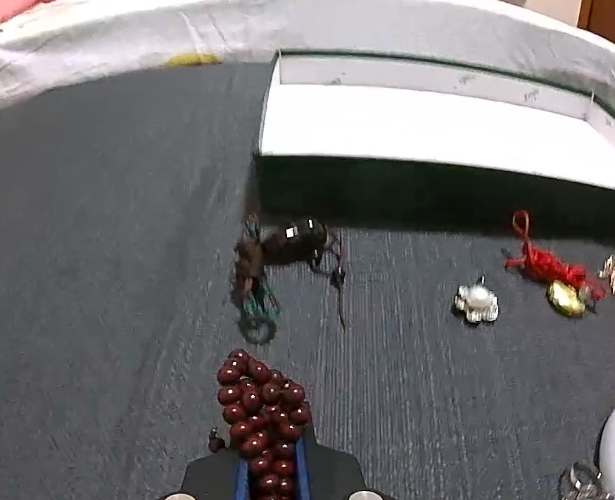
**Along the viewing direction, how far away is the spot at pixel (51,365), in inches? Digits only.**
5.9

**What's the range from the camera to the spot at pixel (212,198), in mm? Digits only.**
241

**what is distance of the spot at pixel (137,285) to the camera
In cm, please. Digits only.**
18.6

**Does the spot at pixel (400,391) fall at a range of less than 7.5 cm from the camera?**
No

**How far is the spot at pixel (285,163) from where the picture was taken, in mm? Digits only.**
205

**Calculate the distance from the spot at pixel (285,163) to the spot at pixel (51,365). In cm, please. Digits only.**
14.0

